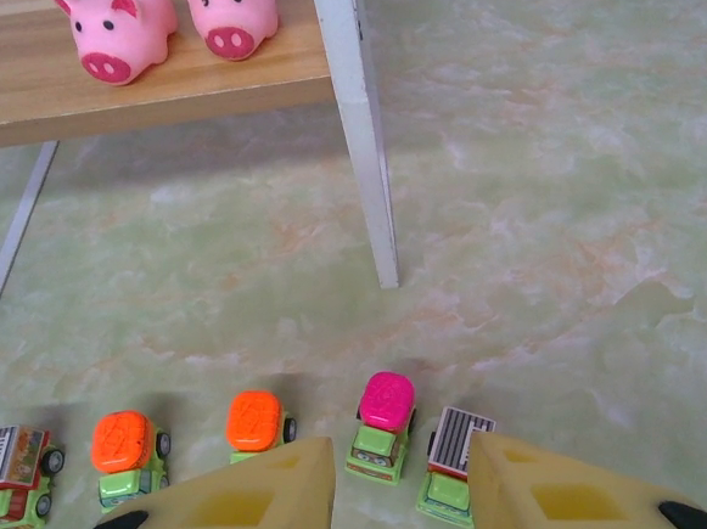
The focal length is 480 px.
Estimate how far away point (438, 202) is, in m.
0.345
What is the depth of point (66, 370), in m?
0.298
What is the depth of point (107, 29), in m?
0.165
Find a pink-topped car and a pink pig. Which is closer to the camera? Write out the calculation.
Pink-topped car: pixel (387, 411), depth: about 23.6 cm
Pink pig: pixel (234, 12), depth: about 16.8 cm
Compare the depths: 16.8 < 23.6
Closer: pink pig
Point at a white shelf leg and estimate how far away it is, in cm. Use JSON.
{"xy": [347, 31], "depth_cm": 15.5}
